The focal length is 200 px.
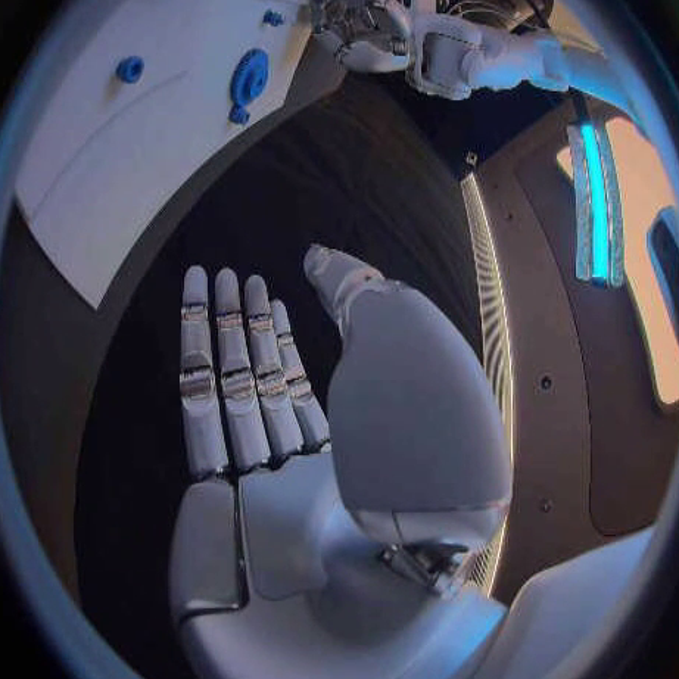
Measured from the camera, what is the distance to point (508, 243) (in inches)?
53.12

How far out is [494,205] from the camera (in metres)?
1.563

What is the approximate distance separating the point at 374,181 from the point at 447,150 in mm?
1949

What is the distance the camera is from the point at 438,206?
1428mm

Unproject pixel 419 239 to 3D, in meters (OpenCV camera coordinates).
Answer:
(0.507, -0.510, 1.146)

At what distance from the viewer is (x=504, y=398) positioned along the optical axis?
1.111 metres

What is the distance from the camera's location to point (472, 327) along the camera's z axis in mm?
1289

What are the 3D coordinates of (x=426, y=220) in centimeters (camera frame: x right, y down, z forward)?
(62.7, -68.7, 125.5)

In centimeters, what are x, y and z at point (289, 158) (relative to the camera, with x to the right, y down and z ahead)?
(-22.8, -66.1, 74.6)

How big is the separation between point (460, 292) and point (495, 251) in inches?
28.87

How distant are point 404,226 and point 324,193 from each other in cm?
53.9

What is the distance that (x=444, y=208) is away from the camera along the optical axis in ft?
4.895

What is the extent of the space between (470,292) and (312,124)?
4.876 feet

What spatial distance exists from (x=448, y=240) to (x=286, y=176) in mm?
1279

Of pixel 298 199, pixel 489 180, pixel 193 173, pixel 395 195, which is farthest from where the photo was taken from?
pixel 489 180

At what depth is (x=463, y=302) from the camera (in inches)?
50.74

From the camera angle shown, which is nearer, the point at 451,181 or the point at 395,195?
the point at 395,195

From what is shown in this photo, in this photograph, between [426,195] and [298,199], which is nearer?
[298,199]

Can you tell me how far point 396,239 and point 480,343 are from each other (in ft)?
3.190

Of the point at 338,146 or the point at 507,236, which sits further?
the point at 507,236

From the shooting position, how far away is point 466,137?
1.705 metres

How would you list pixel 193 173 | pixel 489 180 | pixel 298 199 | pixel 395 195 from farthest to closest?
1. pixel 489 180
2. pixel 395 195
3. pixel 298 199
4. pixel 193 173

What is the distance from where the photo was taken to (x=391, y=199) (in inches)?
42.62
